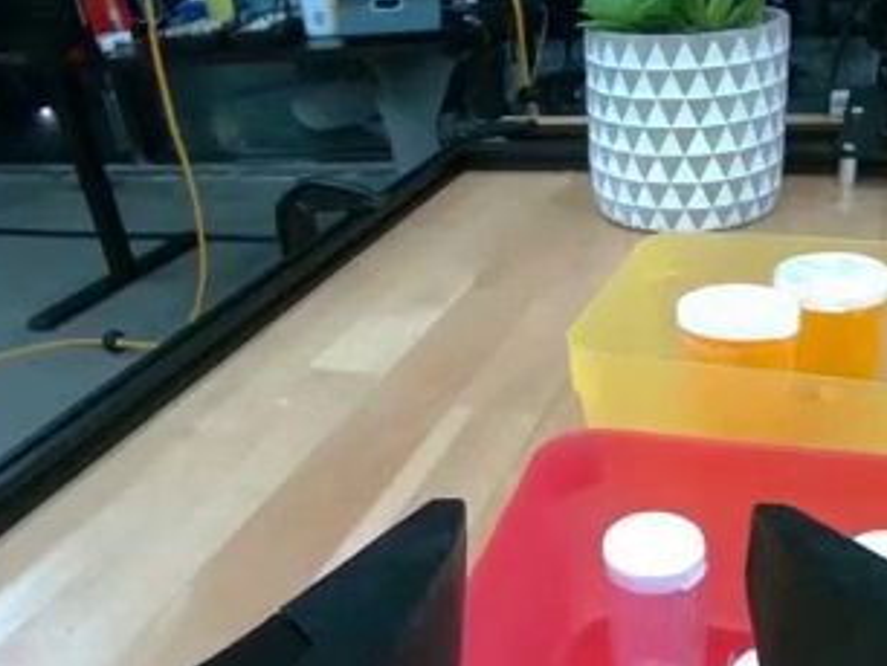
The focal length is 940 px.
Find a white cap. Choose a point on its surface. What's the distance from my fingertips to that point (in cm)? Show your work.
Where the fingertips would meet: at (614, 553), depth ~ 11.0 cm
White cap: at (650, 540), depth ~ 24.7 cm
Ahead = object depth - fingertip depth = 24.7 - 11.0 = 13.7 cm
Right of the fingertips ~ 2.2 cm
Down from the fingertips ~ 2.1 cm
Distance = sqrt(ahead**2 + right**2 + down**2) = sqrt(13.7**2 + 2.2**2 + 2.1**2) = 14.0 cm
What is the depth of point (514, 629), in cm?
26.3
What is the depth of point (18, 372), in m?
2.377
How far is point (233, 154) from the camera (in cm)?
362.2
